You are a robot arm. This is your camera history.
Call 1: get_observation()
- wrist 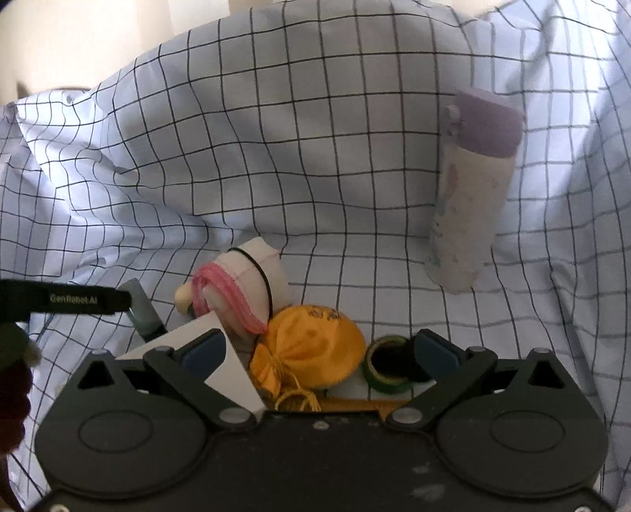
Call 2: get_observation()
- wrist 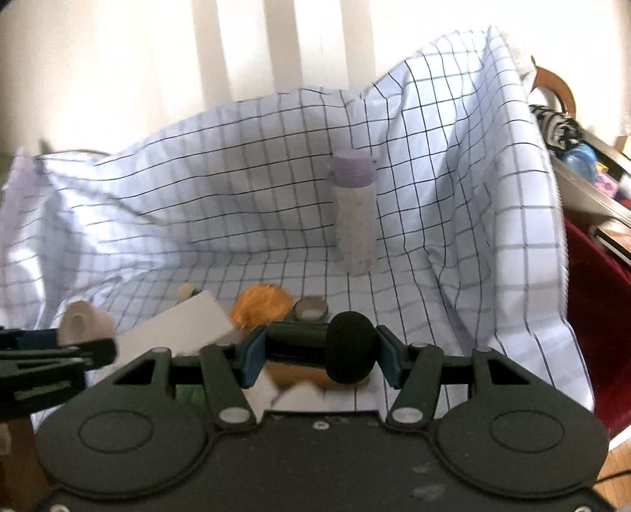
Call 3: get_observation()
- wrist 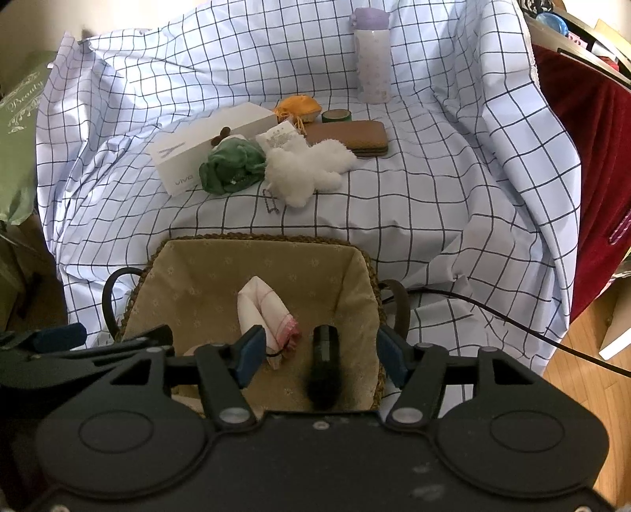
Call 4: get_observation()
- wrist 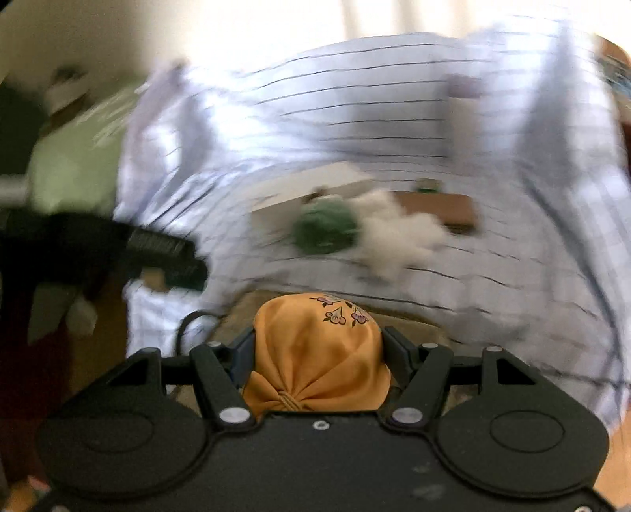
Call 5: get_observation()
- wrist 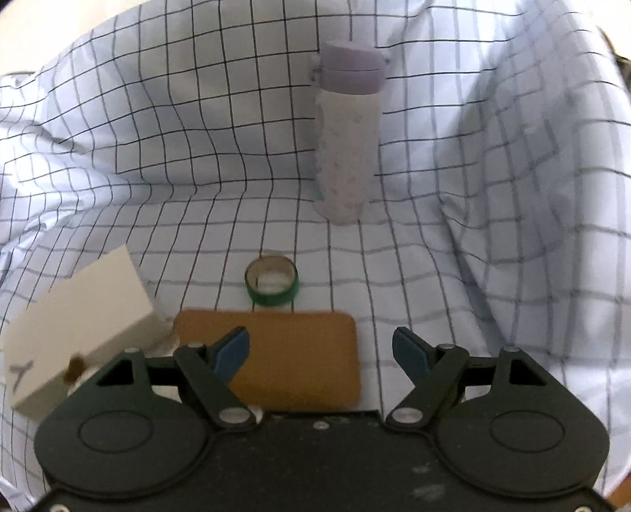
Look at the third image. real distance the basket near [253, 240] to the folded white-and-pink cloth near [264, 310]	0.077 meters.
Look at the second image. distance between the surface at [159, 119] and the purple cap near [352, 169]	0.369 meters.
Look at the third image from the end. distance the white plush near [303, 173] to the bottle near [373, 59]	0.306 meters.
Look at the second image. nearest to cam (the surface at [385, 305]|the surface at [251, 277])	The surface at [385, 305].
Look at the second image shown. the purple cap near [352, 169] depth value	0.355 meters.
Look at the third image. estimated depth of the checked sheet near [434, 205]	0.295 meters.
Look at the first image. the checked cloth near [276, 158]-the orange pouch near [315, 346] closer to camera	The orange pouch.
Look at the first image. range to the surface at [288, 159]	0.264 meters.
